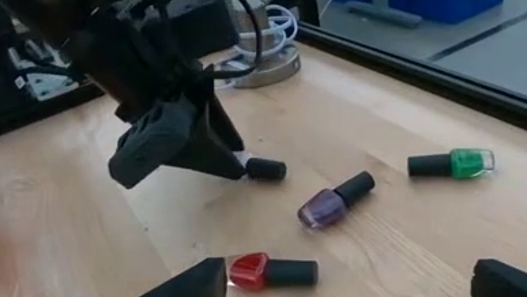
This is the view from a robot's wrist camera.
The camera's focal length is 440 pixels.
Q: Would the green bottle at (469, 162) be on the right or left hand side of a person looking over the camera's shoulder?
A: right
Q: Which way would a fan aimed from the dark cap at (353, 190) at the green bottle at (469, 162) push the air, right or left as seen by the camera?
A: right
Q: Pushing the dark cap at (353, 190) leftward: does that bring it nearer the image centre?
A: yes
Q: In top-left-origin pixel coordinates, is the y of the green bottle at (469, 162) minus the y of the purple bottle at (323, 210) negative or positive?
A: negative
